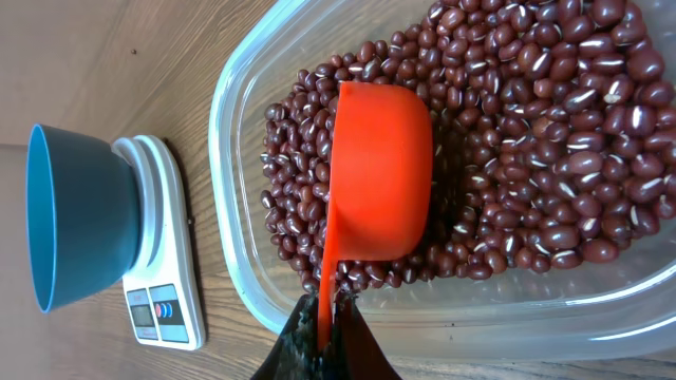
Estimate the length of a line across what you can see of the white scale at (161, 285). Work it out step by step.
Real size ≈ 21.1 cm
Edges: (137, 136), (170, 347)
Size in the image = √((170 - 137)² + (347 - 136)²) = 214 px
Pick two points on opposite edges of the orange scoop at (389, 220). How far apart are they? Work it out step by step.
Real size ≈ 2.8 cm
Edges: (329, 215), (425, 223)
Size in the image = √((425 - 329)² + (223 - 215)²) = 96 px
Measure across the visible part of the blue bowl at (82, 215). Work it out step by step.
Real size ≈ 13.9 cm
Edges: (82, 135), (82, 298)
Size in the image = 298 - 135 = 163 px
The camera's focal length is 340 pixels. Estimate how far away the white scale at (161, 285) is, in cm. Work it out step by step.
Distance = focal length · real size / size in the image = 340 · 21.1 / 214 = 33.5 cm
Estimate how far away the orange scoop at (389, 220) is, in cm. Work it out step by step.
Distance = focal length · real size / size in the image = 340 · 2.8 / 96 = 9.9 cm
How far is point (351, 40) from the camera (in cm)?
18.8
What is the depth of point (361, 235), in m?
0.10
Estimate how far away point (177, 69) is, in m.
0.34
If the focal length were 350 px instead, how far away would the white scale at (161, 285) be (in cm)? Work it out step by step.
Distance = focal length · real size / size in the image = 350 · 21.1 / 214 = 34.5 cm
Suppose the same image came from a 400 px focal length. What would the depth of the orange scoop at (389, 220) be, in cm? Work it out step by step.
Distance = focal length · real size / size in the image = 400 · 2.8 / 96 = 11.7 cm
